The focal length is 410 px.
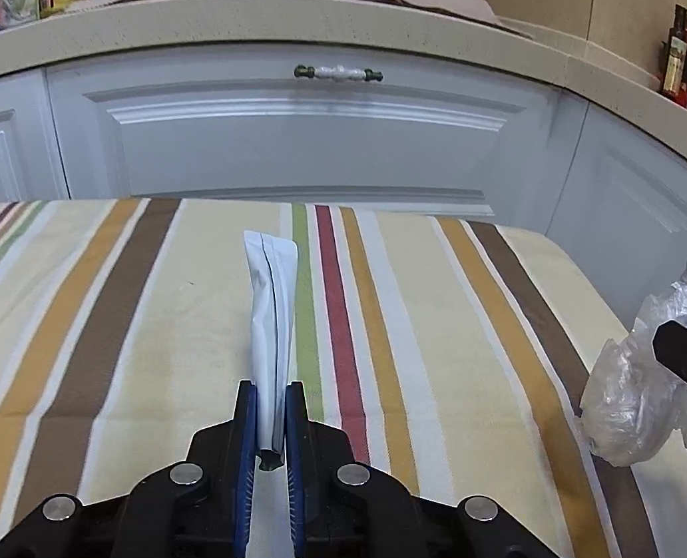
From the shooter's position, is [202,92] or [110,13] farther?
[202,92]

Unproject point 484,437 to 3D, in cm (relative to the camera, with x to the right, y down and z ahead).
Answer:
(7.4, 7.8, 18.8)

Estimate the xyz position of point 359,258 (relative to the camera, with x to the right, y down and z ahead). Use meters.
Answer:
(0.012, -0.015, 0.295)

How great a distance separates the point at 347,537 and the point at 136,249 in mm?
264

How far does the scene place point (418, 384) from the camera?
8.28 inches

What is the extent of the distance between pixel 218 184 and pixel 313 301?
370 mm

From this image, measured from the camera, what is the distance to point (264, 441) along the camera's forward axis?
0.361 feet

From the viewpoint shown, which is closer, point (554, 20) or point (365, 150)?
point (365, 150)

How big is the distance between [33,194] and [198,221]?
372 millimetres

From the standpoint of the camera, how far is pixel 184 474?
0.228 ft

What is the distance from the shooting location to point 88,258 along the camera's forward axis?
0.834ft

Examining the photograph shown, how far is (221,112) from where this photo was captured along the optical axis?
1.619 feet

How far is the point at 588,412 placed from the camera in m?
0.154

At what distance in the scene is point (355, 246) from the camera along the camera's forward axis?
1.008 feet

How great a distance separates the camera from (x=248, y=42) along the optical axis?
44.3 cm

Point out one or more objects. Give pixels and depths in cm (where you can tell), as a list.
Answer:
- bag [630,397]
- long white wrapper [271,317]: 13.8 cm
- striped tablecloth [4,357]: 17.3 cm

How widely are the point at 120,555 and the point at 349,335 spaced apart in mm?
190

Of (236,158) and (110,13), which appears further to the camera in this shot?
(236,158)
